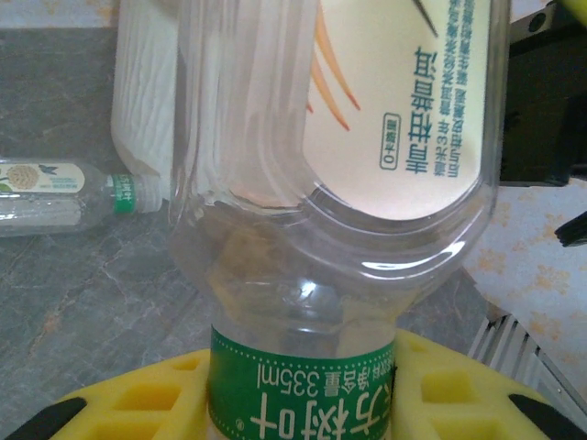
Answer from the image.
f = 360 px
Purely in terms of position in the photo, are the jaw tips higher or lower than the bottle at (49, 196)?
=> In the photo, the jaw tips appear lower than the bottle at (49, 196).
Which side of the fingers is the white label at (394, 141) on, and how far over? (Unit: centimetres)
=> From here, 1.8 cm to the right.
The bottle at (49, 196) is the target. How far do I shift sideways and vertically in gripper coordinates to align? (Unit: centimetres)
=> It's 20.9 cm to the left and 4.2 cm down.
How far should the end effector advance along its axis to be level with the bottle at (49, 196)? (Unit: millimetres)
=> 212 mm forward.
